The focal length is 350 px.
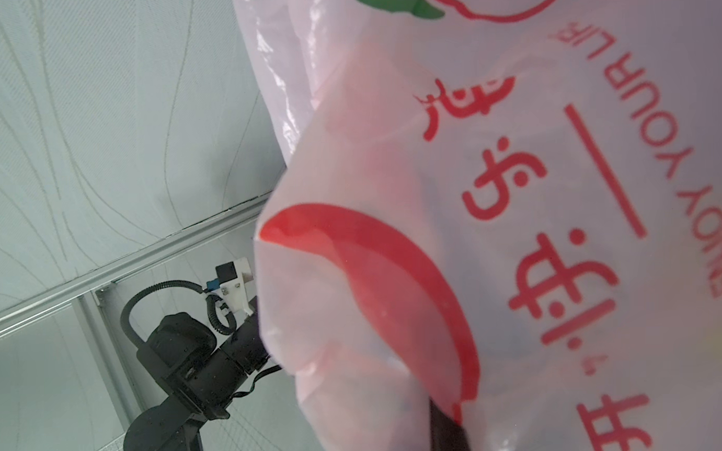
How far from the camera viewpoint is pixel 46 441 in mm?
699

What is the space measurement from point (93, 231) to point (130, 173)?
5.59 inches

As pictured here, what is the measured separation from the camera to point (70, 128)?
0.468 meters

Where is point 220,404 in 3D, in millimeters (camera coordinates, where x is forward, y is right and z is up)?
(501, -170, -209)

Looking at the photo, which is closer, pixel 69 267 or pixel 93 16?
pixel 93 16

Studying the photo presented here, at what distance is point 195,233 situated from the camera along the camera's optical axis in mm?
831

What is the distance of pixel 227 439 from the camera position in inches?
29.29

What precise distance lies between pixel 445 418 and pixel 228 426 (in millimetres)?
783

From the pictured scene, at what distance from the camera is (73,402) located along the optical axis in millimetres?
720

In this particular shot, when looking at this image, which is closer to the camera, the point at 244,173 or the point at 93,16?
the point at 93,16

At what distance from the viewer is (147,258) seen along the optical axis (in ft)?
2.623

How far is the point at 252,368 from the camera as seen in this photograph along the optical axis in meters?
0.518

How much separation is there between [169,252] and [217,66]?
44.6 cm

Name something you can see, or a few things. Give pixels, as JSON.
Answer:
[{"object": "pink film", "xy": [617, 164]}]

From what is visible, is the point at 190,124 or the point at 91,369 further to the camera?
the point at 91,369

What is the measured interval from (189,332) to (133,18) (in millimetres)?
355

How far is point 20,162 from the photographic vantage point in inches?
18.78

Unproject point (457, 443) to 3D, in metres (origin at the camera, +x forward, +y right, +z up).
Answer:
(0.072, 0.020, -0.041)
